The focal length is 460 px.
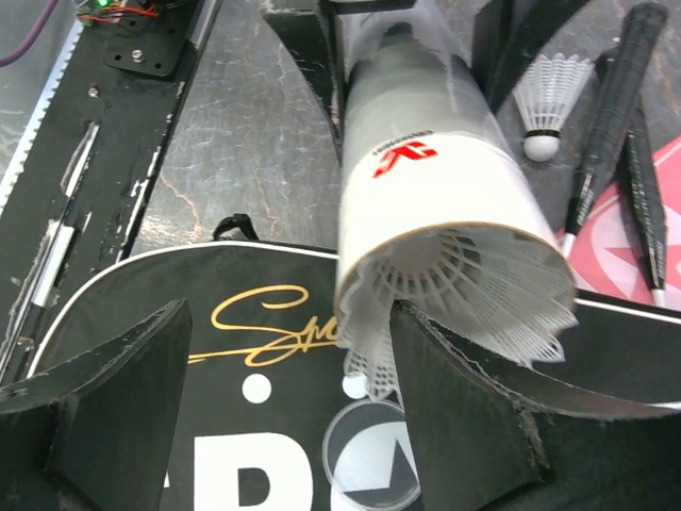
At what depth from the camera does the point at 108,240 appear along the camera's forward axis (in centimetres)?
37.1

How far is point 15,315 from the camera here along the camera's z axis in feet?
1.134

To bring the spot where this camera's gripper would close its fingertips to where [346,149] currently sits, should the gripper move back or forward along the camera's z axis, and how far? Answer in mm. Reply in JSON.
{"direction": "forward", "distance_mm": 43}

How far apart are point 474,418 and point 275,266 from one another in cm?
25.4

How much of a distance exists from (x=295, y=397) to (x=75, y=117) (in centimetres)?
32.0

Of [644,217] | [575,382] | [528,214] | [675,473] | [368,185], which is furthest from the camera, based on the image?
[644,217]

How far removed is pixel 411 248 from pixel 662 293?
0.300 m

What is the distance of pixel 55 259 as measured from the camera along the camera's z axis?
1.190 ft

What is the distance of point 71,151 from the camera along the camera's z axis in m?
0.388

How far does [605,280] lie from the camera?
376 millimetres

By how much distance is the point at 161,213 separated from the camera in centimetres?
38.2

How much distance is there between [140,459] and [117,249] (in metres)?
0.315

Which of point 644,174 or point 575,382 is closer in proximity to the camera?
point 575,382

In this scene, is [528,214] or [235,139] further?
[235,139]

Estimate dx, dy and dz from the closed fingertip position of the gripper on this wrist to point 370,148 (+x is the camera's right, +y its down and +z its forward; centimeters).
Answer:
(2.7, -5.4, 1.3)

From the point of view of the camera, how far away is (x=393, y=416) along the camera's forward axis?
0.996ft

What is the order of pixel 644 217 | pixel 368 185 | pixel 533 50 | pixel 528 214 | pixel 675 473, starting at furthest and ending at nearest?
pixel 644 217 → pixel 533 50 → pixel 368 185 → pixel 528 214 → pixel 675 473

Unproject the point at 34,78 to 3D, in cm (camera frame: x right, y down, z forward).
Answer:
(-28.9, -16.8, 40.5)

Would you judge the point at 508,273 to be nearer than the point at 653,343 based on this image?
Yes

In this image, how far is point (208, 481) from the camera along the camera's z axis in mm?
285

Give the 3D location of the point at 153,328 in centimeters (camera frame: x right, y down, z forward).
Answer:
(-4.6, 1.8, 11.0)

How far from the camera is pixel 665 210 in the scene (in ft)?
1.252

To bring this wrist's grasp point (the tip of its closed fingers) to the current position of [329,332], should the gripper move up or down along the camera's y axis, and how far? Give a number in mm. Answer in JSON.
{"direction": "down", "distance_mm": 36}

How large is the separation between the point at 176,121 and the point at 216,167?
62 mm

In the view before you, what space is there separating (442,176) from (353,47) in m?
0.151

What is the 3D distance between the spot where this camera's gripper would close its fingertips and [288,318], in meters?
0.171

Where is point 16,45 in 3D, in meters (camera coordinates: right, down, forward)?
(-0.314, -0.205, 0.414)
